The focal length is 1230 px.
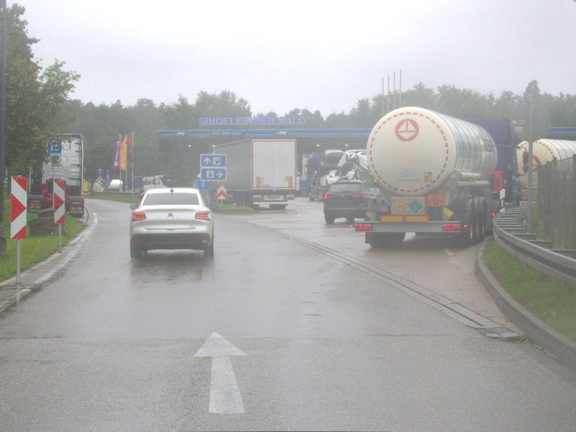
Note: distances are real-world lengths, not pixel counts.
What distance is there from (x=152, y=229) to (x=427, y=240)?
659 centimetres

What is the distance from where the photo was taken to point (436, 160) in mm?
27948

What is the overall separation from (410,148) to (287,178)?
133ft

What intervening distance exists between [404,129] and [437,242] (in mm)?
2674

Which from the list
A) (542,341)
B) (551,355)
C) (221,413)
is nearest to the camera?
(221,413)

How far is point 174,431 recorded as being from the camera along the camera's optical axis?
7828 mm

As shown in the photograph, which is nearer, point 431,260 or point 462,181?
point 431,260

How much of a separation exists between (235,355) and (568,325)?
3.43 m

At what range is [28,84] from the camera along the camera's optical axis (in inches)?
1646

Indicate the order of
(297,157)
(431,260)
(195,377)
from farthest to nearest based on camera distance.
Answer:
1. (297,157)
2. (431,260)
3. (195,377)

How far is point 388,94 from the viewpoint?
28334mm

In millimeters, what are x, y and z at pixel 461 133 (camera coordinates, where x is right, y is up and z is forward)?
(3944, 1852, 28013)

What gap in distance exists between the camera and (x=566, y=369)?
10731 millimetres

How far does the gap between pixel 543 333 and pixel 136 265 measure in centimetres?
1300

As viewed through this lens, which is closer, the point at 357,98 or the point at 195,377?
the point at 195,377

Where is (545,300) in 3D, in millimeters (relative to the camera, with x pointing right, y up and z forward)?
(3048, -991, 14614)

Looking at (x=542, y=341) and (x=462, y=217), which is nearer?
(x=542, y=341)

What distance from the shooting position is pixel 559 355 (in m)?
11.4

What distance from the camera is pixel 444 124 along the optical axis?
2795 centimetres

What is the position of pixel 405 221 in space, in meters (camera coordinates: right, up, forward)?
(2.66, -0.12, 27.97)

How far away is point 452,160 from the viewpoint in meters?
28.0

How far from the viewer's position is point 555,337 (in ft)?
39.4

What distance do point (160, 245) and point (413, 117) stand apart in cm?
687
